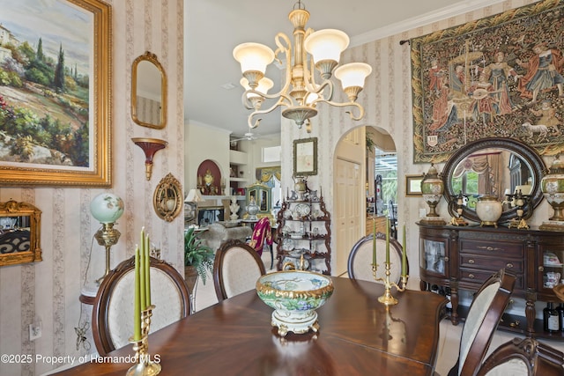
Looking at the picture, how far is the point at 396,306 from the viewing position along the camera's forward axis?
1.59 metres

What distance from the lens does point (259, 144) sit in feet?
35.3

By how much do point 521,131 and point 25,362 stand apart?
4.54 meters

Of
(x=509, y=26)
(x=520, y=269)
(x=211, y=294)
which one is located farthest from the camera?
(x=211, y=294)

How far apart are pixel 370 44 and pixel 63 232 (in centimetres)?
401

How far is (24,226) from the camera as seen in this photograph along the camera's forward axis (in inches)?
73.7

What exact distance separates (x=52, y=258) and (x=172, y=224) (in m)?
0.96

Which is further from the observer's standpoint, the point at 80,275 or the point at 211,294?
the point at 211,294

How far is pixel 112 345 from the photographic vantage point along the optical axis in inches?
47.6

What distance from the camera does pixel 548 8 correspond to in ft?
9.56

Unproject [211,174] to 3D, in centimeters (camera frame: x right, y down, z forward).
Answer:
(-220, -41, 925)

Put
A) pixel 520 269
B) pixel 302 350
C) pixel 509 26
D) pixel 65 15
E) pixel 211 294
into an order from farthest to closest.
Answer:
pixel 211 294 > pixel 509 26 > pixel 520 269 > pixel 65 15 > pixel 302 350

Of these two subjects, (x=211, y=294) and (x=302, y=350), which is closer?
(x=302, y=350)

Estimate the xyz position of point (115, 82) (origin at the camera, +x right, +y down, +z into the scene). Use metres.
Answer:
(-1.34, -0.85, 2.39)

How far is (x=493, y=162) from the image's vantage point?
3.11 m

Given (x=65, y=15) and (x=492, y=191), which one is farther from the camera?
(x=492, y=191)

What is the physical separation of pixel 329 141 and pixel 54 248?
3.37 m

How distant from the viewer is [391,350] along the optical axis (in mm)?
1140

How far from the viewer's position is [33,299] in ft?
6.41

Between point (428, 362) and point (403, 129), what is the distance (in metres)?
3.14

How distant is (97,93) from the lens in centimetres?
227

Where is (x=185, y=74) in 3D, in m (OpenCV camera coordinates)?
(-1.66, -1.96, 5.14)

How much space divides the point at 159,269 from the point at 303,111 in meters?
1.29
